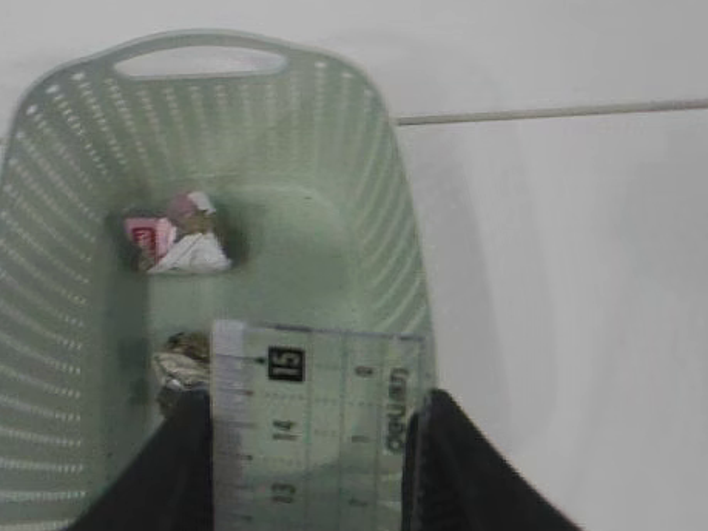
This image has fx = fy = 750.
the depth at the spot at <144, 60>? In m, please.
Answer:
About 0.306 m.
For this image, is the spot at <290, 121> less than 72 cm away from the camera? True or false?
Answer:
true
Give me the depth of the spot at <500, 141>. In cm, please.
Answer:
I'd say 39.4 cm.
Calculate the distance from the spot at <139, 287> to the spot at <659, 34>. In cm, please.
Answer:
Roughly 30.5 cm.
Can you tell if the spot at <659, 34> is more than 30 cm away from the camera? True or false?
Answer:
true
